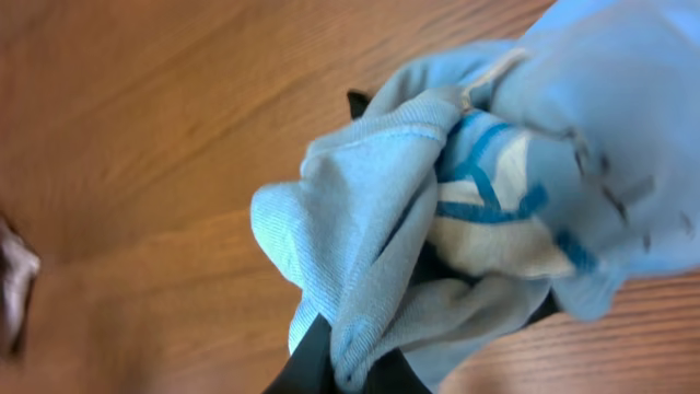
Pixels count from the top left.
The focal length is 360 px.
At what distance from the camera does pixel (164, 82) appear in centimeters? Roughly is fine. Use a full sentence.
From the lens, pixel (164, 82) is about 47 centimetres away.
What's the z-distance of pixel (380, 66) from the camera in centimeters? Roughly is fine. Use a full sentence.
The estimated depth of pixel (380, 66) from the camera is 36 centimetres.
Looking at this photo, what's the depth of pixel (185, 270) in centimeters? Roughly is fine. Use a full sentence.
The distance between the lens and pixel (185, 270) is 50 centimetres.
Measure how far pixel (195, 332) and pixel (164, 82) are from each other. Give it in centimeters. Roughly is fine. Use a full sentence.
Going straight from pixel (195, 332) to pixel (164, 82) covers 35 centimetres.
Guess how far pixel (100, 15) is from the lens. Give it in centimeters. Roughly is fine. Use a full sentence.
The depth of pixel (100, 15) is 49 centimetres.
